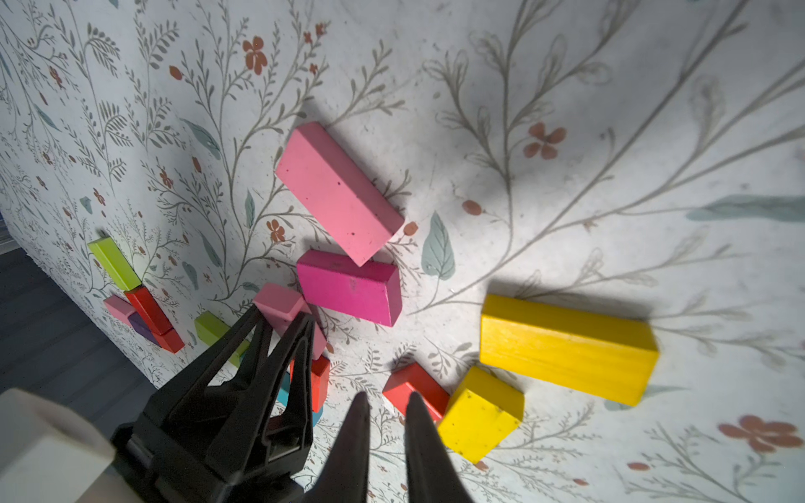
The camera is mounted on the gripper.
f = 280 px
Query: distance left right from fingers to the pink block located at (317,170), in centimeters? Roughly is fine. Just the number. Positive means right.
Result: -3
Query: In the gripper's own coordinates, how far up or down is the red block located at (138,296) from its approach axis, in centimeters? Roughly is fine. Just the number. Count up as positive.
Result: -11
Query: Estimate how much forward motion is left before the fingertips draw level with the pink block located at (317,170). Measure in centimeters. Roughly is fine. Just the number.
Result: 6
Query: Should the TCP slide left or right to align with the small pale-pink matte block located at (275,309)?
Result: left
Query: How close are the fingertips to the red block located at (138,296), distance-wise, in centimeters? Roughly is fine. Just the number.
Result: 39
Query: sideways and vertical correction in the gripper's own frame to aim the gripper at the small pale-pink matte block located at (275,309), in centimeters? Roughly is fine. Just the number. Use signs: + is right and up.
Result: -7, -2
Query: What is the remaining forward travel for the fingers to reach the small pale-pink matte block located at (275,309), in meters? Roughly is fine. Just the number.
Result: 0.07
